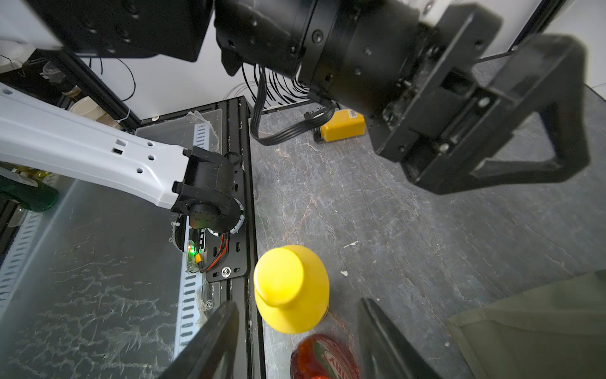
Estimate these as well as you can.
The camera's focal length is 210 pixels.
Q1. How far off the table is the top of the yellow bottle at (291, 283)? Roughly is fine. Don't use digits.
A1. two hundred thirty-seven millimetres

